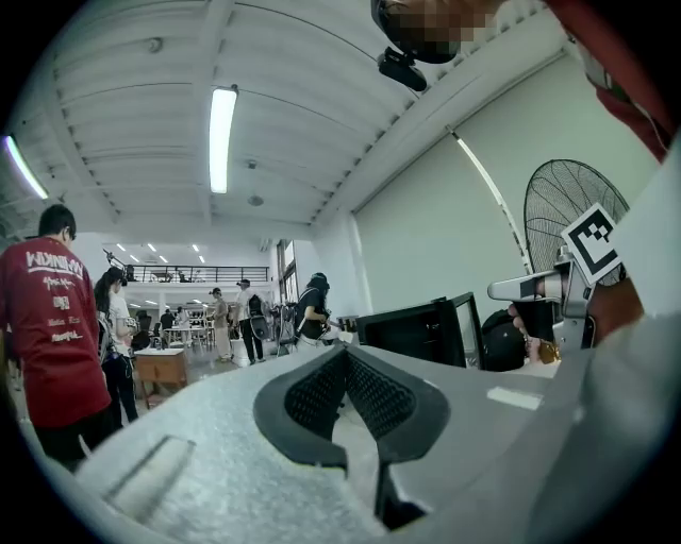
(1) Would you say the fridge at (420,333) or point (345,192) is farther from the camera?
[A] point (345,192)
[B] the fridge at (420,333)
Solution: A
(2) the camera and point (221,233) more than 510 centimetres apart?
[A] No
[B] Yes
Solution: A
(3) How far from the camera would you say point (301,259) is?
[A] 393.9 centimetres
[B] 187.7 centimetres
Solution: A
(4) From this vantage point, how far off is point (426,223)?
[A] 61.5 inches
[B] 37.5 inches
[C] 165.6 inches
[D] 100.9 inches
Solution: A
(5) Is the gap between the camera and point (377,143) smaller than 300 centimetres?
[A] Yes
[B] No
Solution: A
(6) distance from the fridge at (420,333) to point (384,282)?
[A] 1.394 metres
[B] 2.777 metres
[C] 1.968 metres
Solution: A
